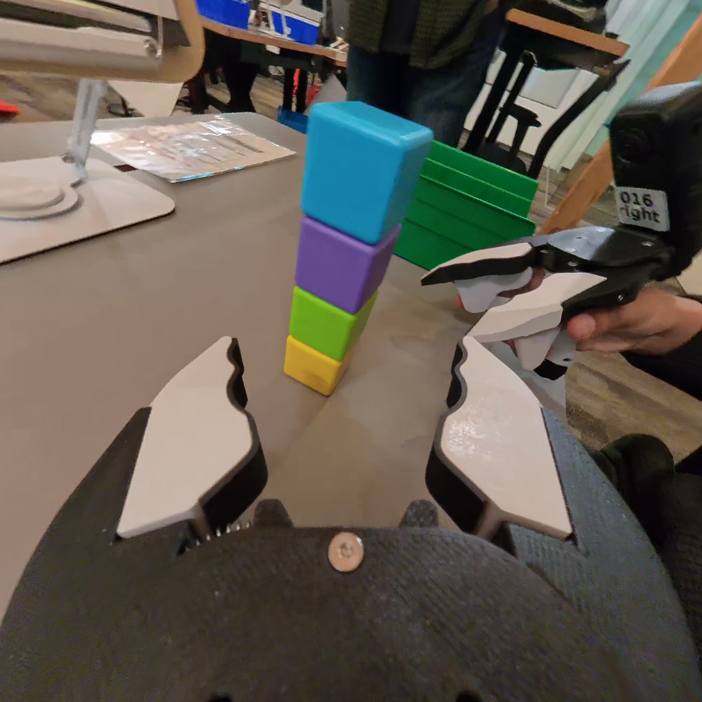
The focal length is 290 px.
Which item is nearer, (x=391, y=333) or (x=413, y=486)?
(x=413, y=486)

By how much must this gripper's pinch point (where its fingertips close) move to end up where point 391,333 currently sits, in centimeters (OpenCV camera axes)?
(4.2, -0.8, 15.0)

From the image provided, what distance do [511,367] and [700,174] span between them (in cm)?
18.1

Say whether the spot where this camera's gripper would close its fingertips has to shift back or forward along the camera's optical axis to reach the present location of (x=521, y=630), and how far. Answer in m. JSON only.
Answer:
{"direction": "back", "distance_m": 0.102}

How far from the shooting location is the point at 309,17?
496.1 cm

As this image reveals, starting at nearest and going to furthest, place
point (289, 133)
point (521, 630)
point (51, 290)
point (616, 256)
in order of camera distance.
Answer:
point (521, 630)
point (616, 256)
point (51, 290)
point (289, 133)

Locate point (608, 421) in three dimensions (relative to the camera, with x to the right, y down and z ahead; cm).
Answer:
(115.5, 31.6, 132.2)

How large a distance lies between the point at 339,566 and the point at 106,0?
1.229 feet

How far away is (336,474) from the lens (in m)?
0.189

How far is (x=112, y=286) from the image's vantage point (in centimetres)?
24.9

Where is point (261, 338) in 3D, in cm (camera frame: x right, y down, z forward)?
(-7.6, -1.1, 25.0)

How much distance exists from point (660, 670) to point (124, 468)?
0.329 feet

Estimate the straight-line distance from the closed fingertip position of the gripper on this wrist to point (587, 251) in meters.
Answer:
0.192

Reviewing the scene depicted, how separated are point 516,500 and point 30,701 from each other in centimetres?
8.2

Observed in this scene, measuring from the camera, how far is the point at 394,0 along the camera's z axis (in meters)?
0.769

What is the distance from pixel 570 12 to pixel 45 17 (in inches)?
65.49

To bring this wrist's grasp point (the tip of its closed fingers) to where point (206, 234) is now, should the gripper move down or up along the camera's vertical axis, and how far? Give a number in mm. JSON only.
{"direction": "up", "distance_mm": 121}

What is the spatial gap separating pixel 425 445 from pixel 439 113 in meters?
1.027

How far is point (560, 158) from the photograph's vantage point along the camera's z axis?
15.399 ft

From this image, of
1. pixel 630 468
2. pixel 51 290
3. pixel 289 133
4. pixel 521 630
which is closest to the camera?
pixel 521 630

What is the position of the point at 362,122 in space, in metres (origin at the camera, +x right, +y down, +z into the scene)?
(0.004, -0.084, 0.108)

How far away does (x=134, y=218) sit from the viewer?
0.312 m

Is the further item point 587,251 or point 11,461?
point 587,251

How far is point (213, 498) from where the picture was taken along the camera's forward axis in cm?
6.2

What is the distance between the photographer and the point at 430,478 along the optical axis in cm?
7.7

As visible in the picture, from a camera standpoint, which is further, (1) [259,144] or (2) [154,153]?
(1) [259,144]

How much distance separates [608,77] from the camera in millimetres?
1320
